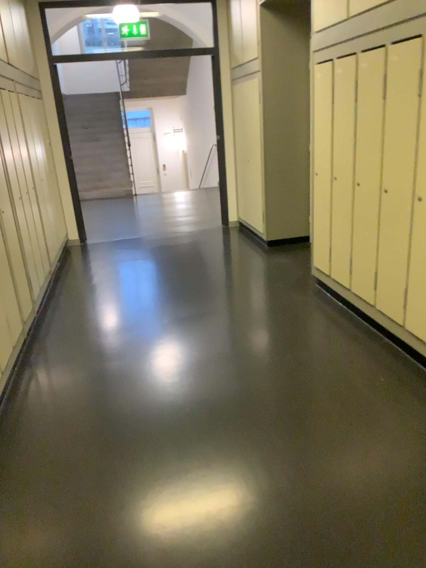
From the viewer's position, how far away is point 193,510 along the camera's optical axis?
184cm

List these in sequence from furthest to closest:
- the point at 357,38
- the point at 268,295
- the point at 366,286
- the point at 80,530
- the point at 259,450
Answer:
1. the point at 268,295
2. the point at 366,286
3. the point at 357,38
4. the point at 259,450
5. the point at 80,530

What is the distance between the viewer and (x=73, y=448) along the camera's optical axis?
225 centimetres

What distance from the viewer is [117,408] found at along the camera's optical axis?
8.34ft

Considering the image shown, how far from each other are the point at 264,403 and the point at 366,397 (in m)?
0.54

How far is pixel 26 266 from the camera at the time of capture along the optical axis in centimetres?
340

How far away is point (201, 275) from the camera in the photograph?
4.56 m

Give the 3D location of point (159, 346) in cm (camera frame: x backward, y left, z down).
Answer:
(-320, 36, 47)

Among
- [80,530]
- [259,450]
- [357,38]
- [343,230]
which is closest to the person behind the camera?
[80,530]

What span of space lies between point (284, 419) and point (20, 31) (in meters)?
3.76

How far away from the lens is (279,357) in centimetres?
295

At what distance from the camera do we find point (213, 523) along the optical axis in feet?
5.83

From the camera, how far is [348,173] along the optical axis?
3219mm

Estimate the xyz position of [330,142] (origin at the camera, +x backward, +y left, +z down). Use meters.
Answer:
(-3.43, -0.87, -1.00)

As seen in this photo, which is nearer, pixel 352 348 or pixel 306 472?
pixel 306 472

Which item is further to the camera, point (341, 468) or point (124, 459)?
point (124, 459)

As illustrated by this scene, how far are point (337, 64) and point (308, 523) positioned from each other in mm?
2819

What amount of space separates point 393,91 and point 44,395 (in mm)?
2615

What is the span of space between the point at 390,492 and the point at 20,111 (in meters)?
3.66

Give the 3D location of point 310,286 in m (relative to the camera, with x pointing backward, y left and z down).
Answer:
(-4.10, -0.87, 0.07)

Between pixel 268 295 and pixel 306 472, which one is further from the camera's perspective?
pixel 268 295

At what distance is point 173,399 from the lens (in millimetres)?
2592

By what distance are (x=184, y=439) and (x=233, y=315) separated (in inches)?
57.9
